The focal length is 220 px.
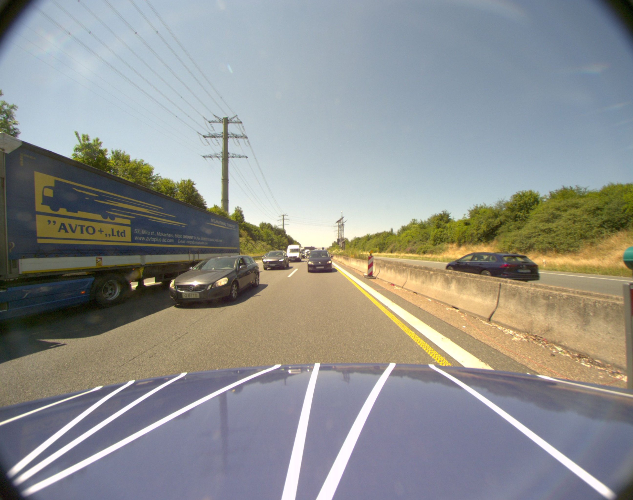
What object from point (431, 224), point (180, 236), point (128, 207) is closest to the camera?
point (128, 207)

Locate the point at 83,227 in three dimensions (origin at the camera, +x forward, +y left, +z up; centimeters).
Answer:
(594, 625, 67)

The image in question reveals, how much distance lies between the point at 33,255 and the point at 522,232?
40.4 m

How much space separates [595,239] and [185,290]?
34.2 m

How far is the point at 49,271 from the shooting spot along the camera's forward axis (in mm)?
5157

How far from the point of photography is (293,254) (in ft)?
103

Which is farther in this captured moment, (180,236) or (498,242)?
(498,242)

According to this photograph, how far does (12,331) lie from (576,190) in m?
45.1

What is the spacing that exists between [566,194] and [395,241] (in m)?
51.2

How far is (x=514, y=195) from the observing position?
32.7m

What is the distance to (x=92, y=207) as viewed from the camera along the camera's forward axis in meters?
6.19

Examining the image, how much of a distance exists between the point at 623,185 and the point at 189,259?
3924 centimetres

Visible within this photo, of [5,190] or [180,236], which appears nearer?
[5,190]

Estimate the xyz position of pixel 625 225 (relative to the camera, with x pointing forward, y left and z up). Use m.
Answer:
(20.48, -28.31, 2.43)

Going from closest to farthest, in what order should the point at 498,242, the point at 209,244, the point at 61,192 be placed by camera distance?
the point at 61,192 < the point at 209,244 < the point at 498,242

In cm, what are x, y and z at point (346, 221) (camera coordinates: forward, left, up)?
(3233, -424, 457)

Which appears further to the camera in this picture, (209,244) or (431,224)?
(431,224)

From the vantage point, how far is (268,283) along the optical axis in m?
11.6

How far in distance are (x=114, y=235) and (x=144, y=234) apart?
3.86 feet

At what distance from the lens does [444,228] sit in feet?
164

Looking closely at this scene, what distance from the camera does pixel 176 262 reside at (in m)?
9.72

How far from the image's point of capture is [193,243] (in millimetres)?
11175

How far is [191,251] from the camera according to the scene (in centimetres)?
1095
